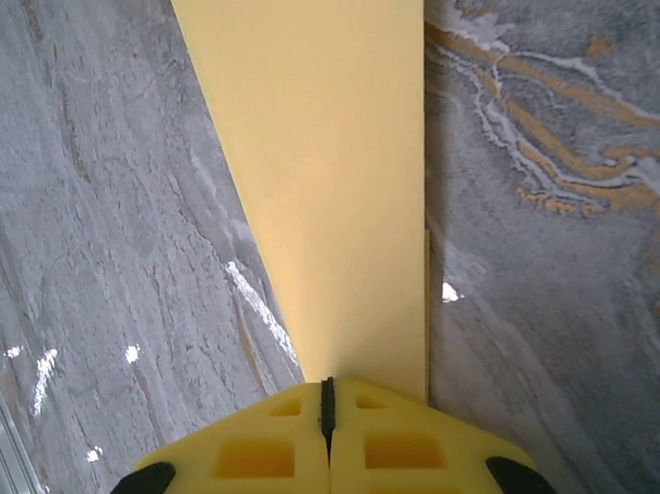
The distance from the camera to the paper located at <299, 9> is 8.6 cm.
The left/right gap between the gripper fingers and the paper located at <299, 9> measures 0.5 cm left.
In gripper coordinates, the vertical delta from the gripper's pointing axis to the paper located at <299, 9> is 6.8 cm up.
